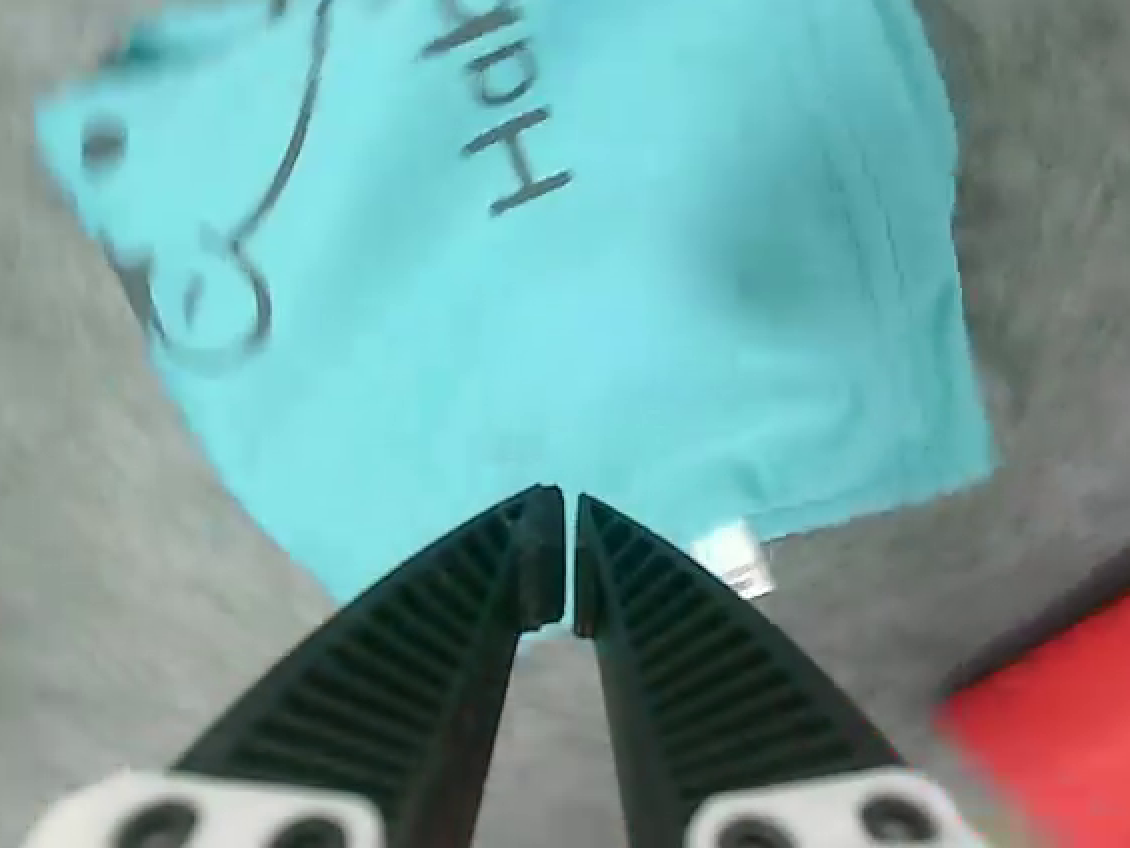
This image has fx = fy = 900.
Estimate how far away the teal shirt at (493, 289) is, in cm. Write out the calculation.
Physical size ≈ 18.4 cm
Edge pixels: (172, 397), (955, 134)
Size in pixels = √((955 − 172)² + (397 − 134)²) = 826 px
Depth = focal length × physical size / size in pixels = 900 × 18.4 / 826 = 20.0 cm
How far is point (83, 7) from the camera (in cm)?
18.9
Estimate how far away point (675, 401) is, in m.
0.204
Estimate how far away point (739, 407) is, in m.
0.204
